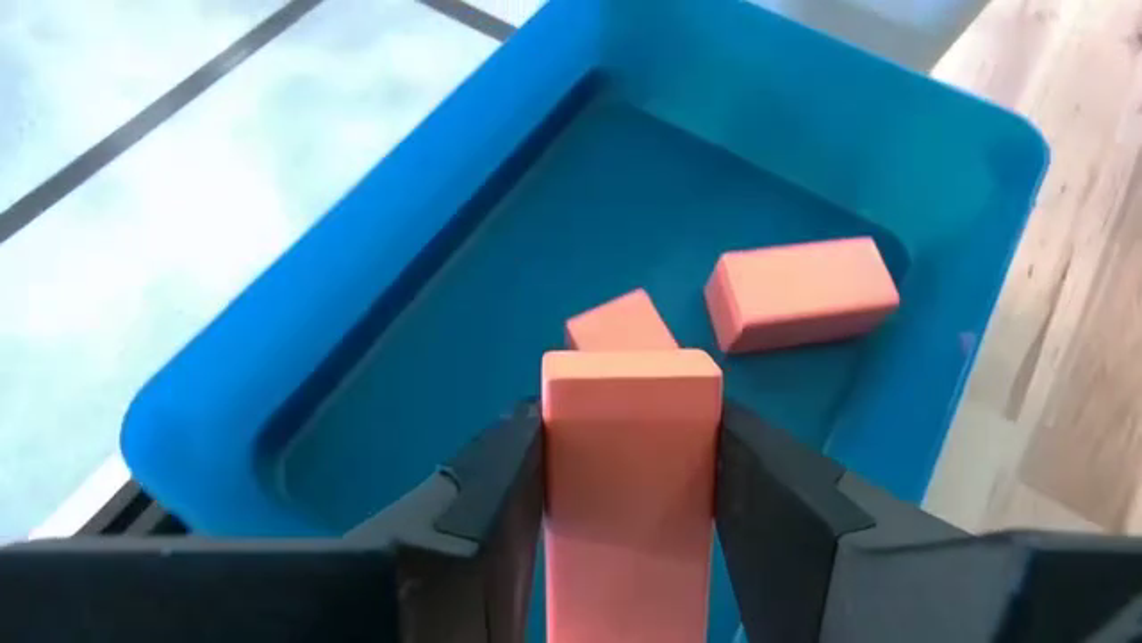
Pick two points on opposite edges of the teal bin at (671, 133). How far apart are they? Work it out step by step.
Real span ≈ 23.3 cm
Edges: (259, 278), (1019, 234)
Span in the image = sqrt((1019 - 259)^2 + (278 - 234)^2) = 761 px
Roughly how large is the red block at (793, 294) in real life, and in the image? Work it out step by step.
Real span ≈ 6.7 cm
Edges: (706, 306), (892, 282)
Span in the image = sqrt((892 - 706)^2 + (306 - 282)^2) = 188 px
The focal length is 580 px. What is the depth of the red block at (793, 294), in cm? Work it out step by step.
Depth = focal length * real span / span in the image = 580 * 6.7 / 188 = 20.7 cm
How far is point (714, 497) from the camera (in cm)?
9.3
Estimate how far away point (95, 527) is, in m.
0.190
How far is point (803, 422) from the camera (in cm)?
21.7
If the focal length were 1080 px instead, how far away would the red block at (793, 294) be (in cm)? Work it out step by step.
Depth = focal length * real span / span in the image = 1080 * 6.7 / 188 = 38.5 cm
